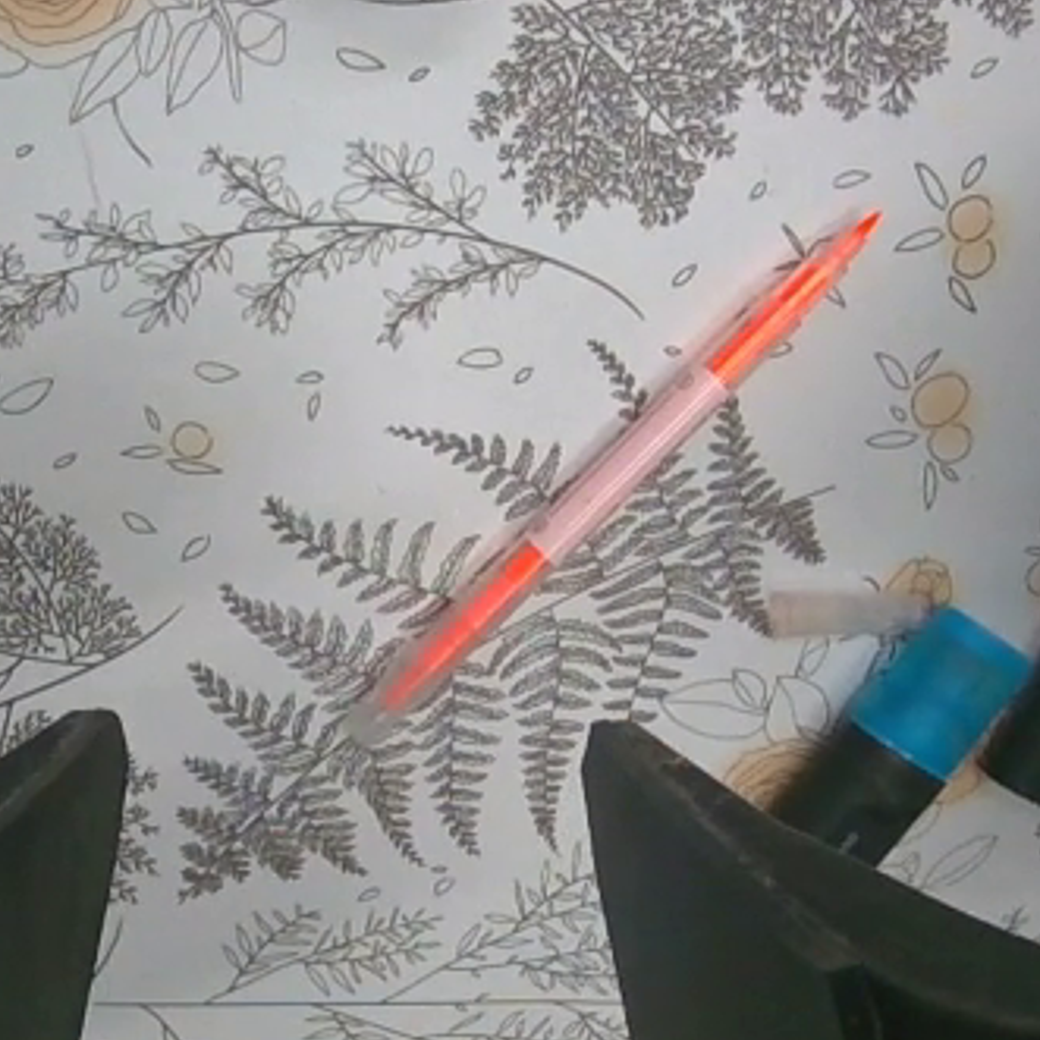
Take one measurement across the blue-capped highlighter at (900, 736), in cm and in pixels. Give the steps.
Actual size: about 2.5 cm
Edge pixels: (855, 701), (949, 774)
Apparent size = sqrt((949 - 855)^2 + (774 - 701)^2) = 119 px
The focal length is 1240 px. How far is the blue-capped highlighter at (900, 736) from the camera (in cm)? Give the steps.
Distance = focal length * actual size / apparent size = 1240 * 2.5 / 119 = 26.1 cm
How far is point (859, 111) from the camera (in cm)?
23.8
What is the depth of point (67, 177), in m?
0.223
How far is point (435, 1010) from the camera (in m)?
0.286
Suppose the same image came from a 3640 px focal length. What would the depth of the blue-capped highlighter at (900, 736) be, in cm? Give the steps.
Distance = focal length * actual size / apparent size = 3640 * 2.5 / 119 = 76.5 cm
